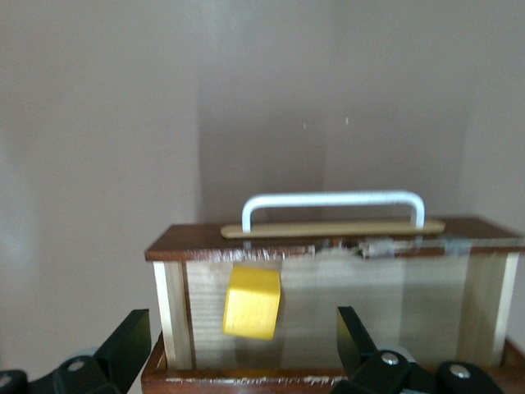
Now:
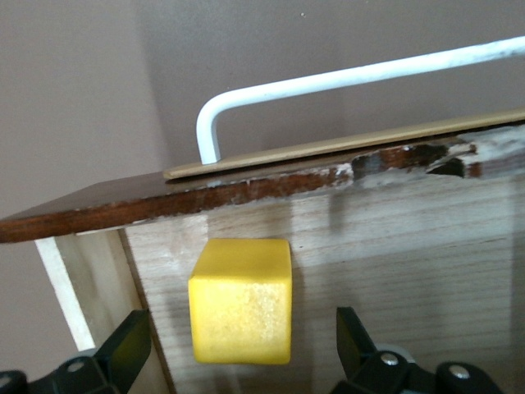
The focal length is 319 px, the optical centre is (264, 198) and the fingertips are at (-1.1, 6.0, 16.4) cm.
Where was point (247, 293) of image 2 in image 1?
[256, 299]
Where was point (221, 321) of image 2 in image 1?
[240, 312]
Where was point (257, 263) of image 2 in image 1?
[263, 283]
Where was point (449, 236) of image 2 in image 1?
[368, 281]
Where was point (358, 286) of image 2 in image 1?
[315, 303]
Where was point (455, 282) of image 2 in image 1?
[371, 307]
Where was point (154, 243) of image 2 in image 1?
[200, 264]
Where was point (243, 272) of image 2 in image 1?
[255, 288]
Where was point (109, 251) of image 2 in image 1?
[177, 266]
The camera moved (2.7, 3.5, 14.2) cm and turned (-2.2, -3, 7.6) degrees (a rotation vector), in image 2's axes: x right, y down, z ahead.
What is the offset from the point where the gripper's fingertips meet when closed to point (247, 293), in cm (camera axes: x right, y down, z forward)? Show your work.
Match in image 1: (256, 299)
Lens distortion: small
Without the rotation = (256, 299) rotated by (2.2, 3, -7.6) degrees = (285, 285)
Shift in x = 285 - 247 = 38 px
Pixels from centre = 285 - 264 = 21 px
Depth = (focal length * move right - pixels from centre * move ahead) / shift = (319 * 2.7 - 21 * 14.2) / 38 = (861.3 - 298.2) / 38 = 563.1 / 38 = 14.8 cm
Right of the camera = (x - centre x) * depth / focal length = (247 - 264) * 14.8 / 319 = -0.8 cm
Down from the camera = (y - centre y) * depth / focal length = (293 - 198) * 14.8 / 319 = 4.4 cm
Offset = (right, down, depth) - fingertips = (-0.8, 4.4, 14.8) - (-1.1, 6.0, 16.4) = (0.3, -1.6, -1.6) cm
Between the fingers? maybe
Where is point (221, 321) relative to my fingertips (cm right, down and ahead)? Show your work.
Match in image 1: (240, 312)
Lens distortion: small
Without the rotation = (240, 312) rotated by (2.2, 3, -7.6) degrees = (271, 299)
Shift in x = 271 - 221 = 50 px
Pixels from centre = 271 - 264 = 7 px
Depth = (focal length * move right - pixels from centre * move ahead) / shift = (319 * 2.7 - 7 * 14.2) / 50 = (861.3 - 99.4) / 50 = 761.9 / 50 = 15.2 cm
Right of the camera = (x - centre x) * depth / focal length = (221 - 264) * 15.2 / 319 = -2.0 cm
Down from the camera = (y - centre y) * depth / focal length = (321 - 198) * 15.2 / 319 = 5.9 cm
Offset = (right, down, depth) - fingertips = (-2.0, 5.9, 15.2) - (-1.1, 6.0, 16.4) = (-0.9, -0.1, -1.2) cm
Between the fingers? yes
